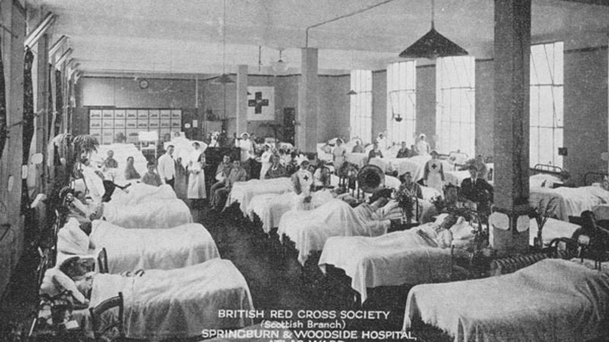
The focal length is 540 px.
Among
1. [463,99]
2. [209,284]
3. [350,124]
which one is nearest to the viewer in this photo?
[209,284]

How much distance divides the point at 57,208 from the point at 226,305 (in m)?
3.11

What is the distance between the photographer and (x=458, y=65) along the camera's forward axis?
15.1 metres

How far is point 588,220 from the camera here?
5.82 meters

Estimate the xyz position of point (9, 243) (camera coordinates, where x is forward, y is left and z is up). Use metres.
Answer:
(5.99, 3.26, -0.80)

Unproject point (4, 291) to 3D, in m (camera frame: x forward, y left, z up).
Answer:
(5.78, 3.19, -1.29)

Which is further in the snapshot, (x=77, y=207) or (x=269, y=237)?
(x=269, y=237)

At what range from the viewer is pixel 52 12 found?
30.2 feet

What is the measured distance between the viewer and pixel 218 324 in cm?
461

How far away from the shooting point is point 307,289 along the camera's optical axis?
6.46 metres

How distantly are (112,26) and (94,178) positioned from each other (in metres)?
2.97

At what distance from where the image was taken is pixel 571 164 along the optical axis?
38.2ft

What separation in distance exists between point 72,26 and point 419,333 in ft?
28.4

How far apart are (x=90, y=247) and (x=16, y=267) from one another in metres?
1.13

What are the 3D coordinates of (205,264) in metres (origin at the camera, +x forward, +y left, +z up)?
(5.35, 0.98, -0.93)

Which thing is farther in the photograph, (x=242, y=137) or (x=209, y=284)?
(x=242, y=137)

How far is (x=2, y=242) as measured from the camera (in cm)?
550

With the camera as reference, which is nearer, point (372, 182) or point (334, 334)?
point (334, 334)

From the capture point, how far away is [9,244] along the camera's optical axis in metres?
5.99

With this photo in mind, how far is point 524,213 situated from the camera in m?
5.69

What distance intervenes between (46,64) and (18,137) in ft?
11.3

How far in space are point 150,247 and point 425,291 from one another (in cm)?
320

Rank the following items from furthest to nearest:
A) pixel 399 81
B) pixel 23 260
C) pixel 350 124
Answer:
pixel 350 124 > pixel 399 81 > pixel 23 260
